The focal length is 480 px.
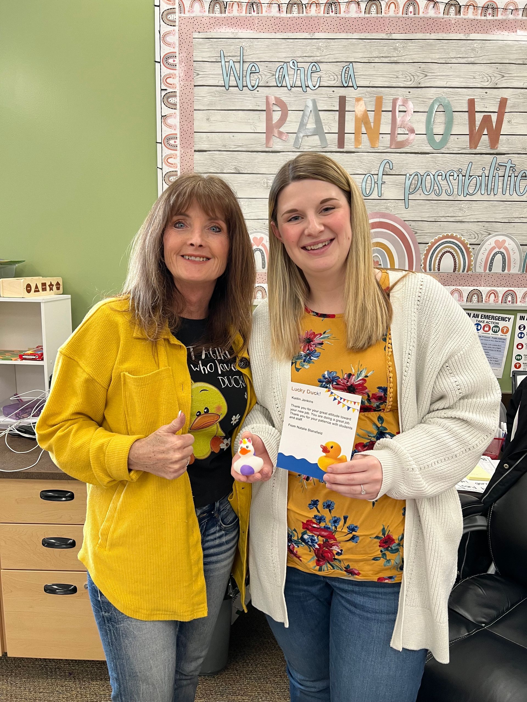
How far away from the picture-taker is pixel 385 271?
1.21m

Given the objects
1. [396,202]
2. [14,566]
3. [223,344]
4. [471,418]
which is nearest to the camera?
[471,418]

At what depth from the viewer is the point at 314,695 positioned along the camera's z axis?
1243 mm

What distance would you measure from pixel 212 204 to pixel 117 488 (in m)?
0.72

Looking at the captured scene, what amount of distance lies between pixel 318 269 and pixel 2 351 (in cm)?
178

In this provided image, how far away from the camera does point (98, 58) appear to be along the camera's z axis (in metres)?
2.11

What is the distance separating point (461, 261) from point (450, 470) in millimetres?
1387

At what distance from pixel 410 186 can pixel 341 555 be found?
1650 millimetres

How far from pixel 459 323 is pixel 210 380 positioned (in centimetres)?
60

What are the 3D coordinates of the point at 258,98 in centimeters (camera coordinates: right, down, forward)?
(-2, -111, 208)

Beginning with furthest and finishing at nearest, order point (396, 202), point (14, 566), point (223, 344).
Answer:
point (396, 202) > point (14, 566) > point (223, 344)

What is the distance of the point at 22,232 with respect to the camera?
2.25 meters

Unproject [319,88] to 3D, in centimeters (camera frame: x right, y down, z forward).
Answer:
(24, -114, 206)

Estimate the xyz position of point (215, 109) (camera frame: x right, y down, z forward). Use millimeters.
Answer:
(-213, -1064, 2094)

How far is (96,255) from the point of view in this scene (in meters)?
2.25

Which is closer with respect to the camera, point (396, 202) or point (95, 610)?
point (95, 610)

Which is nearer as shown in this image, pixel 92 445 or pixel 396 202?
pixel 92 445

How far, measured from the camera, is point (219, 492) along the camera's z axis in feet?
3.94

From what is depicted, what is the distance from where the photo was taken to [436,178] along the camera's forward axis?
83.0 inches

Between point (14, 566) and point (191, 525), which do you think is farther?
point (14, 566)

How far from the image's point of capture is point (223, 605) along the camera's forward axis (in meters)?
1.83

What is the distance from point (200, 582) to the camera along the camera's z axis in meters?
1.13

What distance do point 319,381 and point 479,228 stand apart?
1454 millimetres
